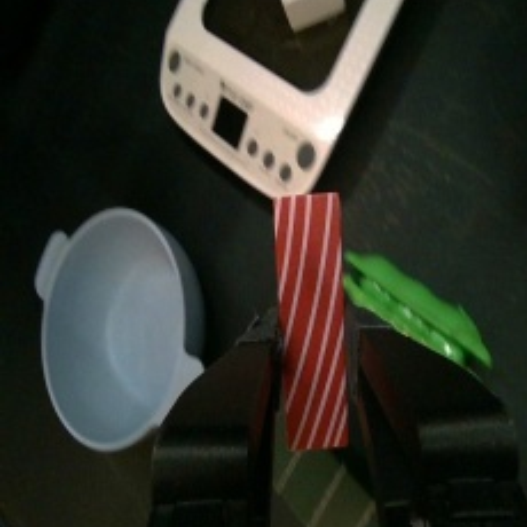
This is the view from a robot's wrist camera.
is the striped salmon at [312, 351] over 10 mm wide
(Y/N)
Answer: Y.
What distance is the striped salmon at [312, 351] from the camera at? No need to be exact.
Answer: About 13 cm from the camera.
